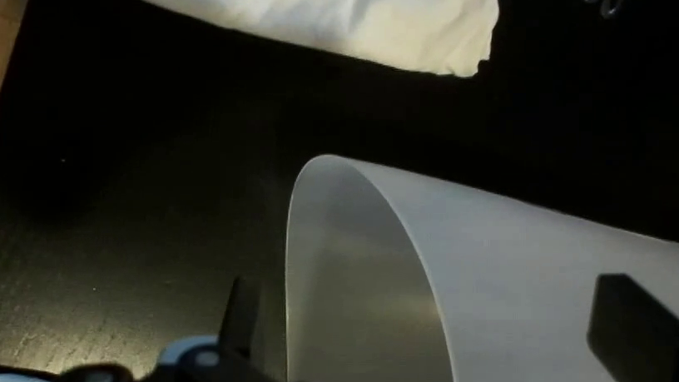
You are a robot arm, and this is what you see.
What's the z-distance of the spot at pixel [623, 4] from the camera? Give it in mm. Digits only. 514
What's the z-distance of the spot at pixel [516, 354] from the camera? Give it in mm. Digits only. 257
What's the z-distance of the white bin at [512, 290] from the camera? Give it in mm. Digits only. 274
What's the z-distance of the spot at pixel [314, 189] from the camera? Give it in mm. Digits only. 383
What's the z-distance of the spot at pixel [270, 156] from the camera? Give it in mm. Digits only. 401
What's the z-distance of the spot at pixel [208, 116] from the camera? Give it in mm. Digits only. 385
